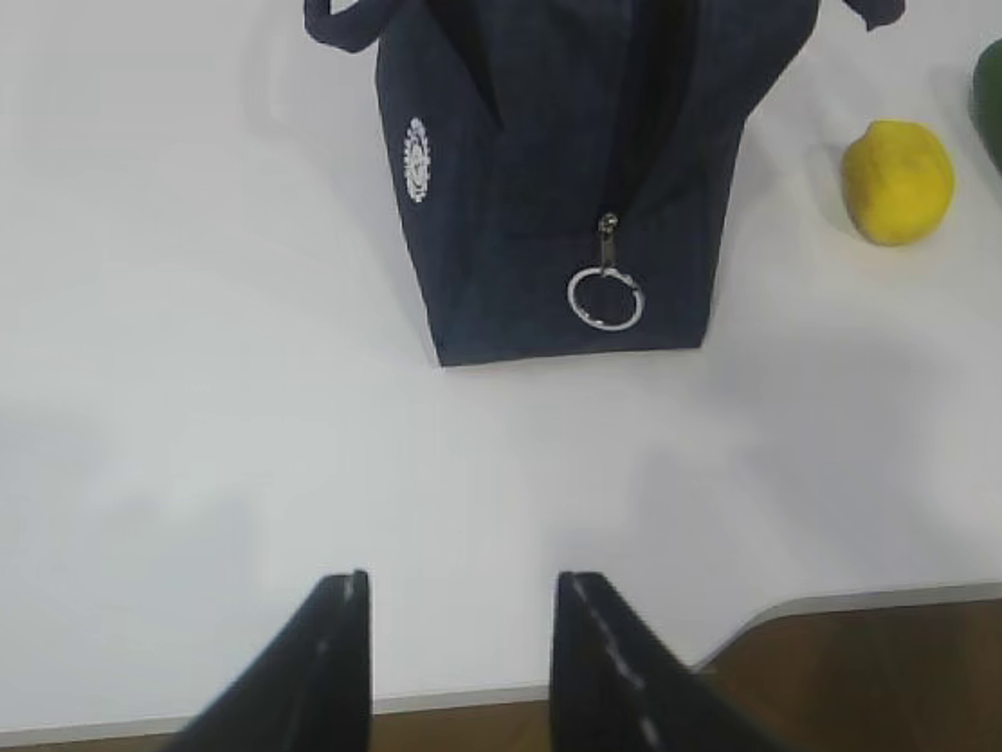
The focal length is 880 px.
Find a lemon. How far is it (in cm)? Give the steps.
Pixel: (898, 170)
Edge pixels: (898, 121), (898, 244)
Span in the image = 244 - 121 = 123 px
Real span ~ 6.2 cm
Depth = focal length * real span / span in the image = 880 * 6.2 / 123 = 44.4 cm
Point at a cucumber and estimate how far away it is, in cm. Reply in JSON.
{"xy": [997, 89], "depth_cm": 46.8}
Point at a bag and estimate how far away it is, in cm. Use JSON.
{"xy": [564, 134], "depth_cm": 30.8}
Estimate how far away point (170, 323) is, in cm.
42.4
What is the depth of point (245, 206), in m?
0.469
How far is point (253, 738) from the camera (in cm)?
7.8
